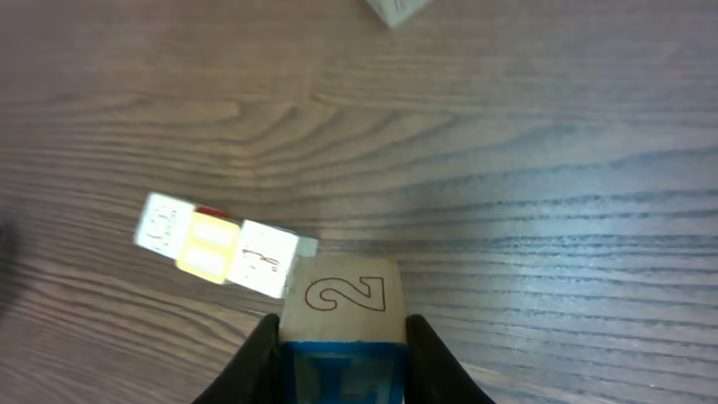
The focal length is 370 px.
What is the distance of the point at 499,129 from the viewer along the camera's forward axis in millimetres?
179

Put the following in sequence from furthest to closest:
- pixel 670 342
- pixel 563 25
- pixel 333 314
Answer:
pixel 563 25 > pixel 670 342 > pixel 333 314

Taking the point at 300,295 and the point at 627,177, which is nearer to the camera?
the point at 300,295

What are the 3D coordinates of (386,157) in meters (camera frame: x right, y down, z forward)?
(0.016, -0.023, 0.193)

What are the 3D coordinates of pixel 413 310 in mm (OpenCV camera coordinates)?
(28, 53, 175)

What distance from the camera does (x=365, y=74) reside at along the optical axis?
0.205m

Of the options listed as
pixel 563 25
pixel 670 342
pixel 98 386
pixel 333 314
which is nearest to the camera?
pixel 333 314

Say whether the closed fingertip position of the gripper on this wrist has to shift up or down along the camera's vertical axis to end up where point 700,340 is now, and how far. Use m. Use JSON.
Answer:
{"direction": "down", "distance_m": 0.020}

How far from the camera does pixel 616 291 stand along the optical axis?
15.3 cm

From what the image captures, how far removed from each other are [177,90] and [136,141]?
45 mm

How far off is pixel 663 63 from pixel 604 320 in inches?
4.66

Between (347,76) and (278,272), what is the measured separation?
0.116 metres

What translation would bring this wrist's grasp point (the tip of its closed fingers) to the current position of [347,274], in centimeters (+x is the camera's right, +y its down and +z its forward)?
(-0.2, -1.4, 0.7)

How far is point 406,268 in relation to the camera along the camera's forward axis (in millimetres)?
180

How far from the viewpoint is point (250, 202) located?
0.211m

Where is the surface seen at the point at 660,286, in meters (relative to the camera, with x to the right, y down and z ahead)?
(0.126, 0.036, 0.149)

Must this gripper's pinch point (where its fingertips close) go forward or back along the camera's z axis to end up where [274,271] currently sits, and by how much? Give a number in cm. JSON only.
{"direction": "forward", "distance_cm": 7.2}

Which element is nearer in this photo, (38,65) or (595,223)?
(595,223)

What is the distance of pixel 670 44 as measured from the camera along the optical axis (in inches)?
6.45

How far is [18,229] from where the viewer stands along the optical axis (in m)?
0.262

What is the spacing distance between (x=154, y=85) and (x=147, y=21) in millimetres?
55

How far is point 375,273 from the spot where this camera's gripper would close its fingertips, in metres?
0.017

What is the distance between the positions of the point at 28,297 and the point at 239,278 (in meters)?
0.189

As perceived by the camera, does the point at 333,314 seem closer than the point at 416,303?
Yes

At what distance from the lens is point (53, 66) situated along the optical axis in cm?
28.4

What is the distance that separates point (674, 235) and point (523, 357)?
0.267 ft

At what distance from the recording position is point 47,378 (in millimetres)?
231
